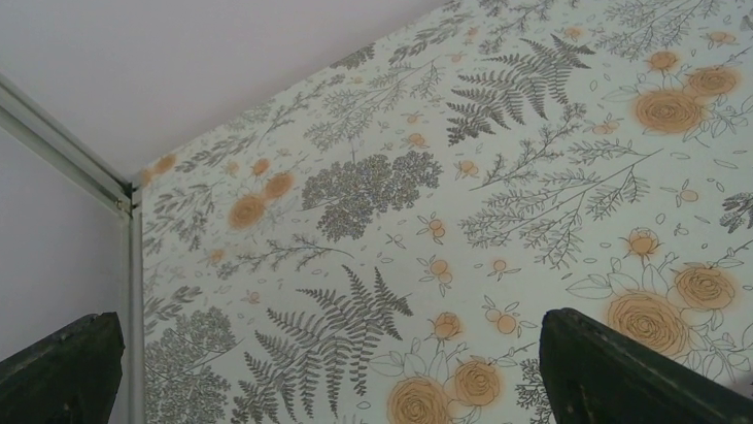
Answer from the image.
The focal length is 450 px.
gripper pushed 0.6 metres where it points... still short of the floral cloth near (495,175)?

No.

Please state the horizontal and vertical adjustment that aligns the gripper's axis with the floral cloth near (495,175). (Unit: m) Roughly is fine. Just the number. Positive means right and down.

[0.14, 0.08]

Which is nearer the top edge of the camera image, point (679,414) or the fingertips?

The fingertips.

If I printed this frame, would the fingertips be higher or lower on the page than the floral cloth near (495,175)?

Lower.

